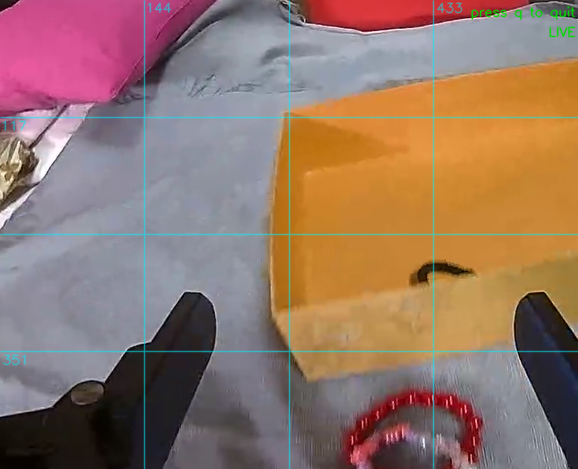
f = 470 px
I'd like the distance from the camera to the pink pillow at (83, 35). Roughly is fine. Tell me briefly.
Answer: The pink pillow at (83, 35) is at a depth of 17 in.
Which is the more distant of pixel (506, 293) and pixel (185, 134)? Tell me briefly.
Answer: Of pixel (506, 293) and pixel (185, 134), the camera is farther from pixel (185, 134).
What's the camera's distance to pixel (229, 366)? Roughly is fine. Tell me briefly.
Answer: The distance between the lens and pixel (229, 366) is 11 in.
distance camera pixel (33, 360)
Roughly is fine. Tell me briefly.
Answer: Looking through the camera, pixel (33, 360) is about 12 in away.
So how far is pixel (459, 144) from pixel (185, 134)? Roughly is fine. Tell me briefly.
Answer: The distance from pixel (459, 144) to pixel (185, 134) is 12 in.
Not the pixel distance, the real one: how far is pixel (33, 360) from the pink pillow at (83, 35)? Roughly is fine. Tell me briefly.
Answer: The real-world distance between pixel (33, 360) and the pink pillow at (83, 35) is approximately 13 in.
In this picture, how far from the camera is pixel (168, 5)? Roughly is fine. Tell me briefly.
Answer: Pixel (168, 5) appears at a camera distance of 21 in.
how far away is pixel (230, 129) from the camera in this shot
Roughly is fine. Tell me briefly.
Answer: The camera is separated from pixel (230, 129) by 19 in.
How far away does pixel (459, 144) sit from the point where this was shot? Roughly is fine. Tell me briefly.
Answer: Seen from the camera, pixel (459, 144) lies at a depth of 14 in.
